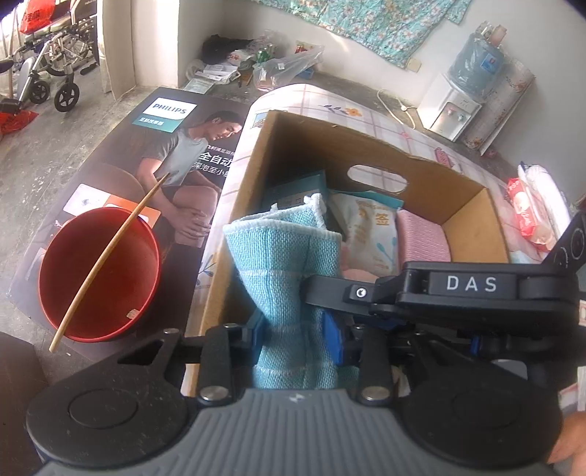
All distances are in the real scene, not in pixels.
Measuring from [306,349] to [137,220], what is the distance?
0.24 metres

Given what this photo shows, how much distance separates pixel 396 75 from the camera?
149.1 cm

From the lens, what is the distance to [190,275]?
1.086 ft

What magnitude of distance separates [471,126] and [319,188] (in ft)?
6.16

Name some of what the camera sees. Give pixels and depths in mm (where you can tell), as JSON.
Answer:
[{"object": "open cardboard box", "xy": [473, 205], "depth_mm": 307}, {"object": "folded blue towel", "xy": [289, 256], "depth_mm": 129}, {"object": "chopstick", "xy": [104, 257], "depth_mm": 229}, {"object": "red bowl", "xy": [99, 275]}]

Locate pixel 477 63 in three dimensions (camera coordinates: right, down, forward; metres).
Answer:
(1.066, -1.086, 1.051)

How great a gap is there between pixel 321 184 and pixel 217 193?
18.0cm

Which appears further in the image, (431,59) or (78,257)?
(431,59)

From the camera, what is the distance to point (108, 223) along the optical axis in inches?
10.59

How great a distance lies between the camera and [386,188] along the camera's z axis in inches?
13.78

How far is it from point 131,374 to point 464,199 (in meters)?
0.39

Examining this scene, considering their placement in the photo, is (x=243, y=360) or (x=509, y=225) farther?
(x=509, y=225)

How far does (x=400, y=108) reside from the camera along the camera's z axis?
158.7 cm

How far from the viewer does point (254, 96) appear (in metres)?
1.26

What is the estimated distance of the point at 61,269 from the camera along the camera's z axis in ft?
0.79

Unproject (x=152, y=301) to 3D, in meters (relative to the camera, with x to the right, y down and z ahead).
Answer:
(-0.138, 0.050, 0.237)

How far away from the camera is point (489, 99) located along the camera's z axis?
129.1 cm

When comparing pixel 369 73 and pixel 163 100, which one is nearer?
pixel 163 100
